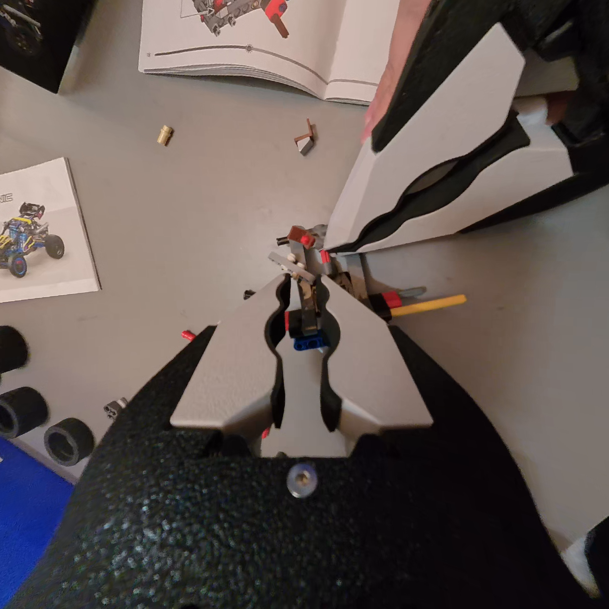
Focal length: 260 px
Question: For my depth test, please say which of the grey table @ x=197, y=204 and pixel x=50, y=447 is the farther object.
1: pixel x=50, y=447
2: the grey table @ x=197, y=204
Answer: 1: pixel x=50, y=447

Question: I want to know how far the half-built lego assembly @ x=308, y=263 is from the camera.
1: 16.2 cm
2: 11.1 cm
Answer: 1: 16.2 cm

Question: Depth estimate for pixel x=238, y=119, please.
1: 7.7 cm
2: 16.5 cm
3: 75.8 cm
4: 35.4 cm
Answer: 2: 16.5 cm

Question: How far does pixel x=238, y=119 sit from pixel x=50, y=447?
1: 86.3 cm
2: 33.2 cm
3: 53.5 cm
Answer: 2: 33.2 cm

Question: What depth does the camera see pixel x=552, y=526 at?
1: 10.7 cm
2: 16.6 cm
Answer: 2: 16.6 cm

